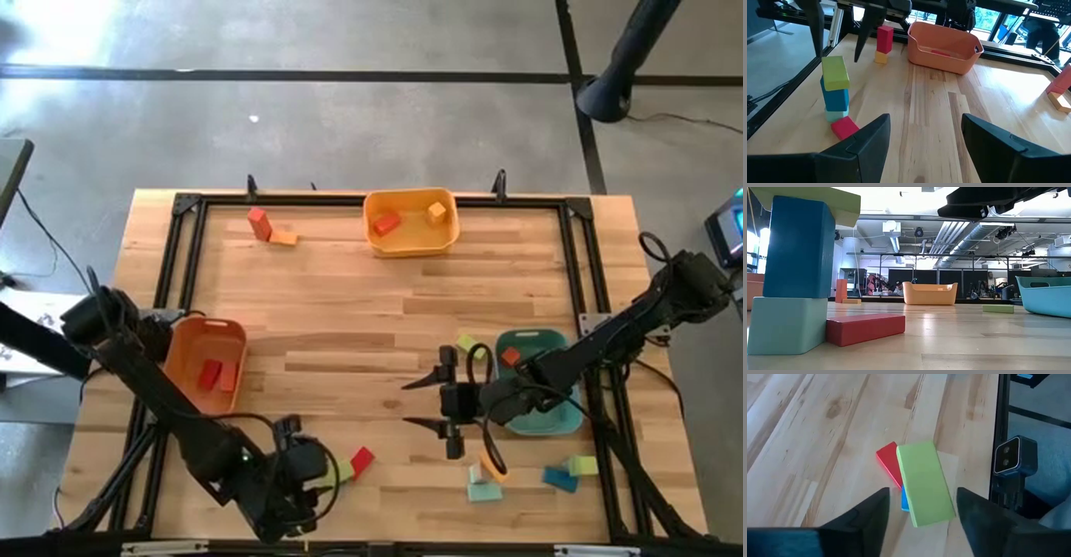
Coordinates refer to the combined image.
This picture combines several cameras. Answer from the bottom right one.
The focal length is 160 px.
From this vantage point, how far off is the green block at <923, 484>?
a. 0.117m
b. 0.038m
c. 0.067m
a
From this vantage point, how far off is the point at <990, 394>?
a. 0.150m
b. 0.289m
b
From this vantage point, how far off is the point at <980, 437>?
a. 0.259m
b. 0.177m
a
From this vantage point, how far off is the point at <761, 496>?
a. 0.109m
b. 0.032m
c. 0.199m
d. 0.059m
c
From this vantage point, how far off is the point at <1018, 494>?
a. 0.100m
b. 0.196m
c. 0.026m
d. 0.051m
b
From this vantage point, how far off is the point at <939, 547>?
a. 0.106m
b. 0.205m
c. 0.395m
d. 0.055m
b
